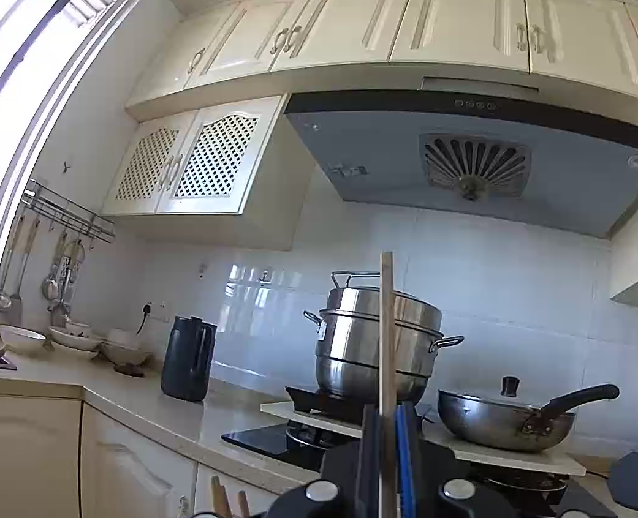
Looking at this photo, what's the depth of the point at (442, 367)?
41.3 inches
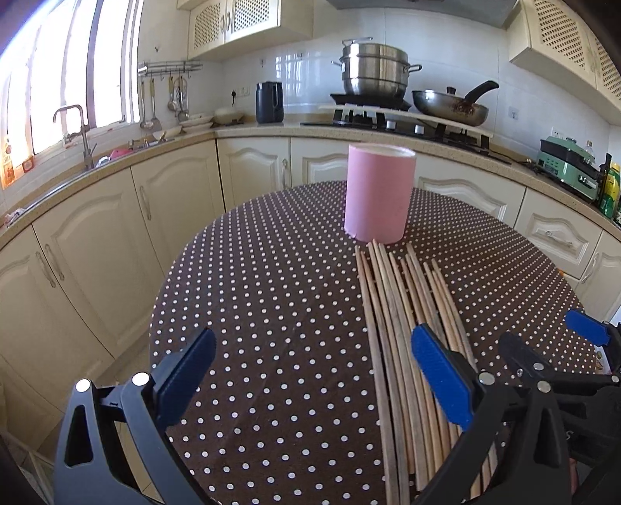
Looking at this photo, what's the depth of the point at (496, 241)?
11.9 inches
